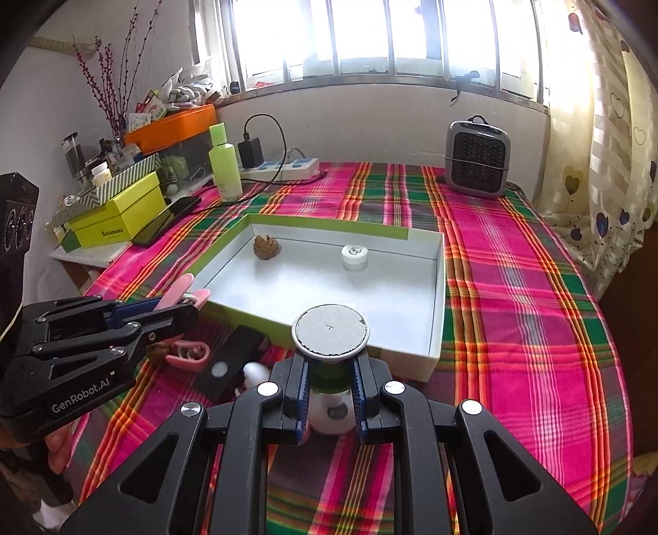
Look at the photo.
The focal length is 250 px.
[request] Does nudging the pink clip on its left side, as the camera sees it, move it closer or farther, relative to the flat grey-white lid?
[reply] Closer
[request] Does the black remote fail to be nearer the lens than the flat grey-white lid?
[reply] Yes
[request] Is the black remote's pixel x-coordinate greater than half the image width?
[reply] No
[request] If this photo were rotated 180 degrees, would the black remote end up right of centre?
[reply] Yes
[request] Suppose the image were accidentally flipped horizontally. Would the pink clip then show up to the left or right of the flat grey-white lid?
[reply] Right
[request] If the flat grey-white lid were put where the black remote is and the black remote where the flat grey-white lid is, would the black remote be moving away from the camera?
[reply] No
